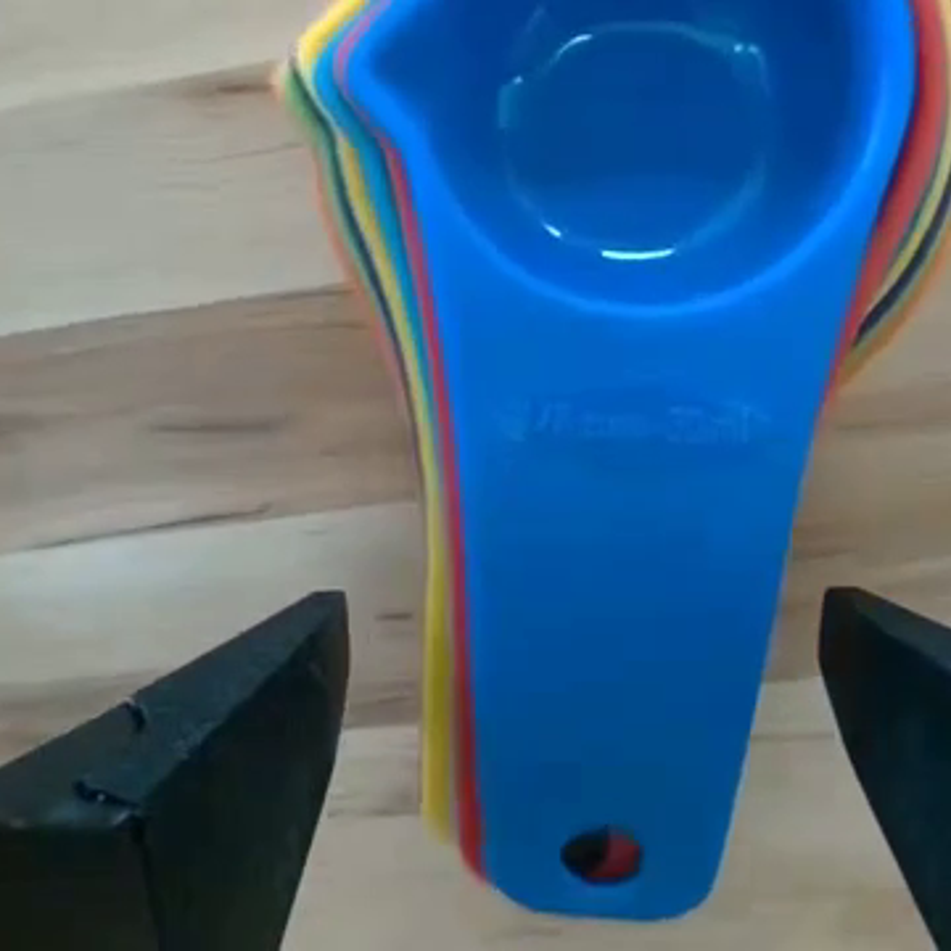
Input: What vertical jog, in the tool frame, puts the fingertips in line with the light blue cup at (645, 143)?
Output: Up: 2.2 inches.
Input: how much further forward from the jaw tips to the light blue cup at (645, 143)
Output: Approximately 0.6 inches.
